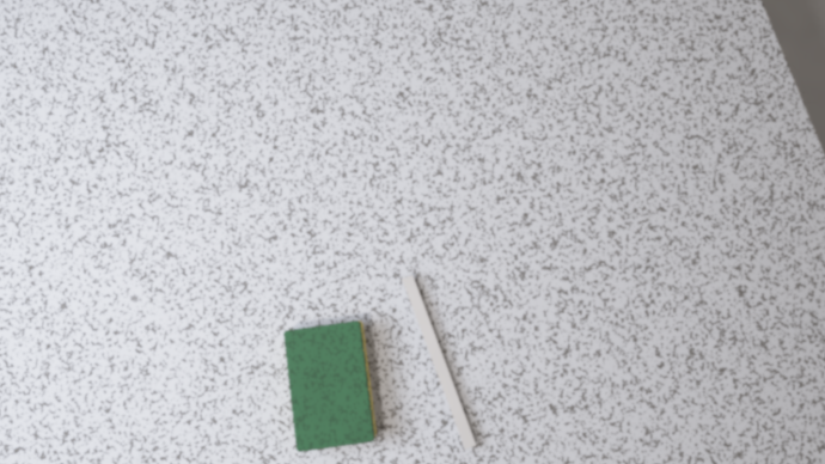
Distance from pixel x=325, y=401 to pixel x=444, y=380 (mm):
91 millimetres
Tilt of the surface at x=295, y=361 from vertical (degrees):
90°
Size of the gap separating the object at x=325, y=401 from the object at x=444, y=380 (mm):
40 millimetres
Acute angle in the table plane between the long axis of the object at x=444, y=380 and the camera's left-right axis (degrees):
69°
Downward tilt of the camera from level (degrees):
84°
